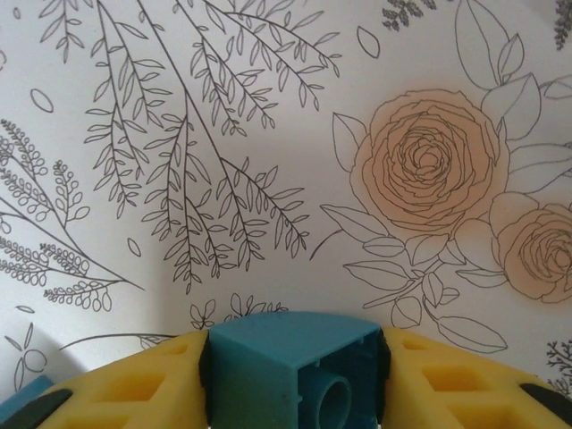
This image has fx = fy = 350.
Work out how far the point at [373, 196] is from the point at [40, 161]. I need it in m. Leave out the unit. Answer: 0.092
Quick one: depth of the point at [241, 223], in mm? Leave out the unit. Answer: 95
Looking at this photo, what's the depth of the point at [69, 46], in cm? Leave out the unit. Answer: 9.4
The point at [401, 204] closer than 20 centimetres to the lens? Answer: Yes.
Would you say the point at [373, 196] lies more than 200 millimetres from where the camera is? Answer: No.
